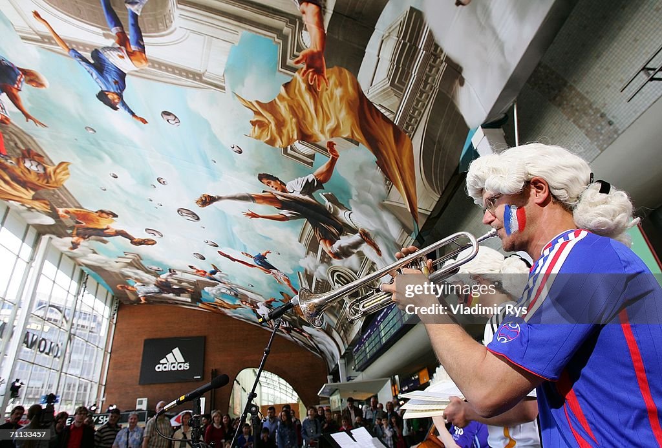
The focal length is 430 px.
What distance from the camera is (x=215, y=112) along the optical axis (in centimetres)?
629

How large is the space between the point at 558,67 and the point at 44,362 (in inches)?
635

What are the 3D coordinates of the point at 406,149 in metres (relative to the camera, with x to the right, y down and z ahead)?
(0.88, -0.87, 5.00)

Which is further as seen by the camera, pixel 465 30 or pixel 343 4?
pixel 343 4

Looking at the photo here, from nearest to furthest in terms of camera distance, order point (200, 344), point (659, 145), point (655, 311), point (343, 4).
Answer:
point (655, 311) < point (659, 145) < point (343, 4) < point (200, 344)

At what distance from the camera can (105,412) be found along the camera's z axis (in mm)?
17250

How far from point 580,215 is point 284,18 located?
4.29 metres

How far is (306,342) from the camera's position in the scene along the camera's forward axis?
18.3 metres

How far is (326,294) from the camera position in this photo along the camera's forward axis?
2.25 meters

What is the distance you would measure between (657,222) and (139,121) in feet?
23.1

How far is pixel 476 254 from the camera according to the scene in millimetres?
1855

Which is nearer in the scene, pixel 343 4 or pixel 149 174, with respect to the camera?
pixel 343 4

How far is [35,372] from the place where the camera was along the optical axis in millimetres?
13250

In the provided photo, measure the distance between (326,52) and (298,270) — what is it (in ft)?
22.5

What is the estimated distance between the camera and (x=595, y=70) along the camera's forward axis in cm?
285

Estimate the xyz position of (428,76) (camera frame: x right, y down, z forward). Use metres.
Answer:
(0.94, -1.41, 4.11)

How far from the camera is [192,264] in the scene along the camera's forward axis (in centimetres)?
1370

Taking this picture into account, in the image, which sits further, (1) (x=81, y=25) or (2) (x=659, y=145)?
(1) (x=81, y=25)

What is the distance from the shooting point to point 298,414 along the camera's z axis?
61.4 ft

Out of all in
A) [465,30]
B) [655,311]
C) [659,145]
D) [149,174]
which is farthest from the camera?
[149,174]

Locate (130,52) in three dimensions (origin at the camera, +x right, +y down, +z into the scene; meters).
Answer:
(-2.71, -2.32, 5.82)

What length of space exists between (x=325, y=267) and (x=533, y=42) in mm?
7141

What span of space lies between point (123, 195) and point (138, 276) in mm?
6822
